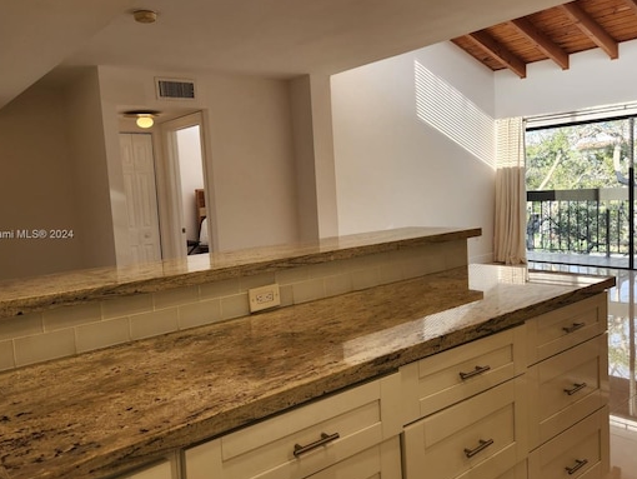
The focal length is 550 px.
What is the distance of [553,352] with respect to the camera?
1885 millimetres

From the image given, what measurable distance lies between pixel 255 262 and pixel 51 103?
4.24 meters

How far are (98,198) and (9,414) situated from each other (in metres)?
3.91

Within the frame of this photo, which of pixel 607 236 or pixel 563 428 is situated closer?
pixel 563 428

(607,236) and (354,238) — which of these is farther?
(607,236)

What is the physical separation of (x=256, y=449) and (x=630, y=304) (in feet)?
17.4

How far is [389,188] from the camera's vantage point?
6.74m

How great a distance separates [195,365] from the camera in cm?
135

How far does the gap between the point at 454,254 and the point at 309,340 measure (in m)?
1.27

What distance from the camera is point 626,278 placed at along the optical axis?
22.2 feet

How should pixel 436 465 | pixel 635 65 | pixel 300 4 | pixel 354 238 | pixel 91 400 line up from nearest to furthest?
pixel 91 400 < pixel 436 465 < pixel 354 238 < pixel 300 4 < pixel 635 65

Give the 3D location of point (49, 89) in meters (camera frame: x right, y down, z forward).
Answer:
(-2.51, -1.40, 5.07)

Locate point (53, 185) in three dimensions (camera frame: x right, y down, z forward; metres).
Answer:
(-2.54, -0.51, 5.20)

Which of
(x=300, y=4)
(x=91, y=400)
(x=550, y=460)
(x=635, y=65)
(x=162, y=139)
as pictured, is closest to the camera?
(x=91, y=400)

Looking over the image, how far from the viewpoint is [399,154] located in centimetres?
687

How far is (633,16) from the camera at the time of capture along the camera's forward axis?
21.0ft

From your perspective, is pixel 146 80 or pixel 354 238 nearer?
pixel 354 238

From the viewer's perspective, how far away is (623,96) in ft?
22.9

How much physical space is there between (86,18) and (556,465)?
2661 millimetres

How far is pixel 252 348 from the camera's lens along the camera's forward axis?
147 centimetres

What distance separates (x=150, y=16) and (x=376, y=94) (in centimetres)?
378

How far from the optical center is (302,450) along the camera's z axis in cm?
121

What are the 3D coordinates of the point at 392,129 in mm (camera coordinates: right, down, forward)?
(919, -1361, 6775)
